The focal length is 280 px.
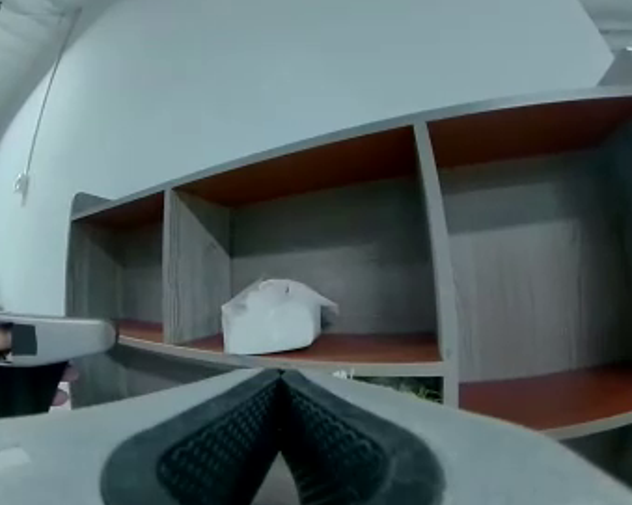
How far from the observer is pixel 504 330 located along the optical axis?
0.988 feet

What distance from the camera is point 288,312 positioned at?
27.5 centimetres

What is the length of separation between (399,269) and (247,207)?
249mm

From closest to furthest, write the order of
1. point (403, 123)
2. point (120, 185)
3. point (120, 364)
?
point (403, 123), point (120, 364), point (120, 185)

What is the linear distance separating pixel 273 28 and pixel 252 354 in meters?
0.577

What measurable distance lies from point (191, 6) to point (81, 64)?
29.98 inches

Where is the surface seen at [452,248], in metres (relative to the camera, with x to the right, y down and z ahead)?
(0.166, -0.003, 0.330)

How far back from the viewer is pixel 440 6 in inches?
13.58

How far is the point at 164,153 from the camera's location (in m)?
0.531

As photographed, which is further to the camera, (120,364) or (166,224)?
(120,364)

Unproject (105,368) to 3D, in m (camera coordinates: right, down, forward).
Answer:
(-0.421, 0.242, 0.464)

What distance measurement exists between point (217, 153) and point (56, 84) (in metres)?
1.412

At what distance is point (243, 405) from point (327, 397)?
0.027 m

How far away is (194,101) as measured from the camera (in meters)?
0.515

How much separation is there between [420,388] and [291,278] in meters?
0.227

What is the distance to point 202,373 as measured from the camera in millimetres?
435

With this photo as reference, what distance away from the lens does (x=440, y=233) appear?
8.66 inches

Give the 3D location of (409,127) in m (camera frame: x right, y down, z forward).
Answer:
(0.085, -0.111, 0.236)

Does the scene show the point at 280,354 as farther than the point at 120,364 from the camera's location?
No

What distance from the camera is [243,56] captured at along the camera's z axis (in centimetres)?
47.8

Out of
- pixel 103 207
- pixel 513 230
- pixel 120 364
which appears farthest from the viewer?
pixel 120 364

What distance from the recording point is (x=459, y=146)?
27.3 centimetres

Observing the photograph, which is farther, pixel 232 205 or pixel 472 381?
pixel 232 205
